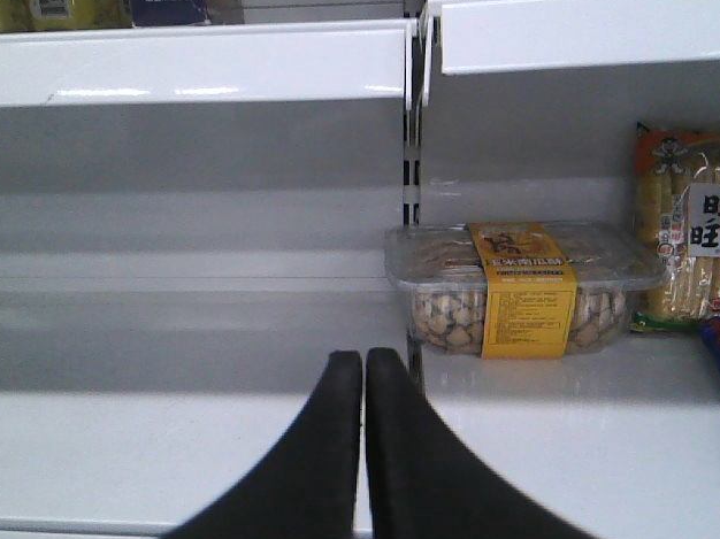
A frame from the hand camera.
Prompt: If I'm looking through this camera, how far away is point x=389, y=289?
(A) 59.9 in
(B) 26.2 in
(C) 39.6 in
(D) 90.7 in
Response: (B) 26.2 in

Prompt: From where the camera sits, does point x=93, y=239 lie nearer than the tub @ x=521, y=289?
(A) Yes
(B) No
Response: (B) No

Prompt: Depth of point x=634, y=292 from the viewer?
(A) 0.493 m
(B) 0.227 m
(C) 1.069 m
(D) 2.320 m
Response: (A) 0.493 m

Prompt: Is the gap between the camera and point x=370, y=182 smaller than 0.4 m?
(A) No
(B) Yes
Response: (A) No

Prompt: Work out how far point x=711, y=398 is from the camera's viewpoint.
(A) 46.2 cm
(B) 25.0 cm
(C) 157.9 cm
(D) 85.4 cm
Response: (A) 46.2 cm

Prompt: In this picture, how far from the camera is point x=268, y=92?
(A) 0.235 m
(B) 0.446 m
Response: (A) 0.235 m

